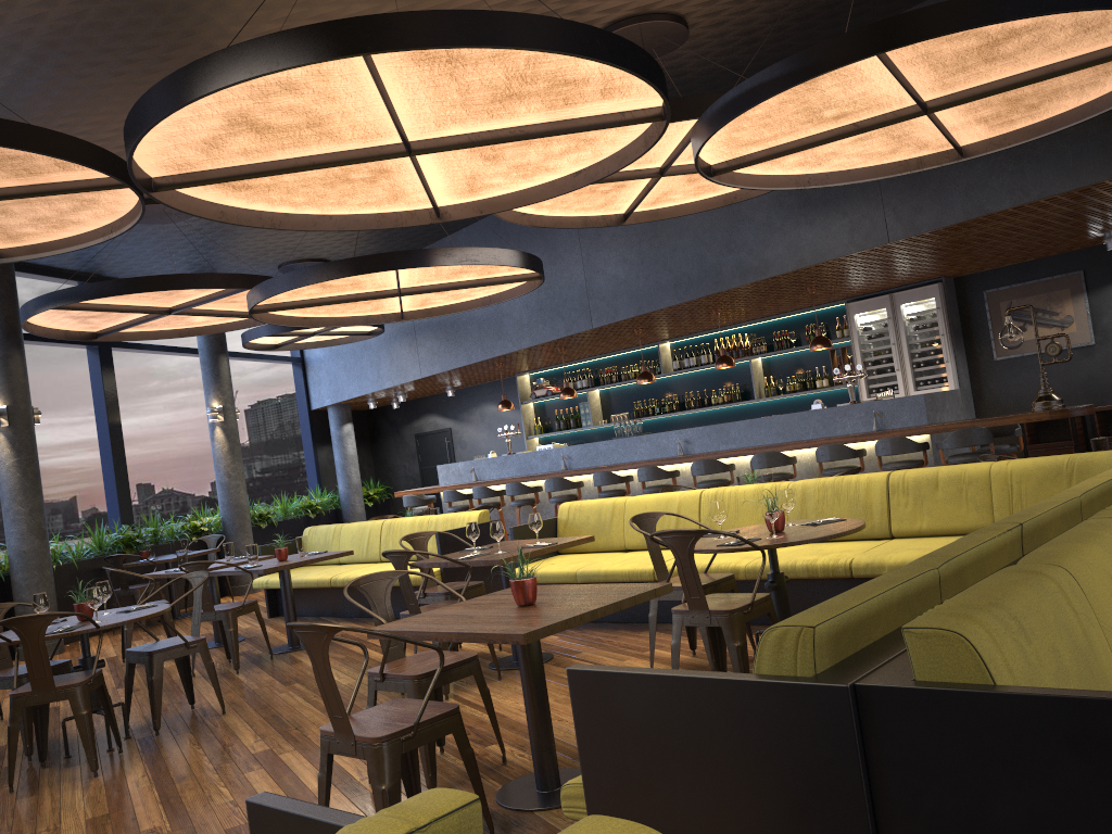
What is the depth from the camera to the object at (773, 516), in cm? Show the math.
Edges: (771, 496), (778, 536)
True size parallel to the image plane: about 21.0 cm
Size in pixels = sqrt((778 - 771)^2 + (536 - 496)^2) = 41 px
Focal length: about 960 px
Depth = focal length * true size / size in pixels = 960 * 21.0 / 41 = 491.7 cm
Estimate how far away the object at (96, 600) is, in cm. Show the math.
Edges: (97, 581), (97, 613)
True size parallel to the image plane: about 18.6 cm
Size in pixels = 613 - 581 = 32 px
Depth = focal length * true size / size in pixels = 960 * 18.6 / 32 = 558.0 cm
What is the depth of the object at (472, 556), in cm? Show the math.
Edges: (453, 558), (486, 555)
True size parallel to the image plane: about 21.5 cm
Size in pixels = sqrt((486 - 453)^2 + (558 - 555)^2) = 33 px
Depth = focal length * true size / size in pixels = 960 * 21.5 / 33 = 625.5 cm
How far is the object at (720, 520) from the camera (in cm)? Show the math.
Edges: (714, 502), (726, 537)
True size parallel to the image plane: about 20.2 cm
Size in pixels = sqrt((726 - 714)^2 + (537 - 502)^2) = 37 px
Depth = focal length * true size / size in pixels = 960 * 20.2 / 37 = 524.1 cm
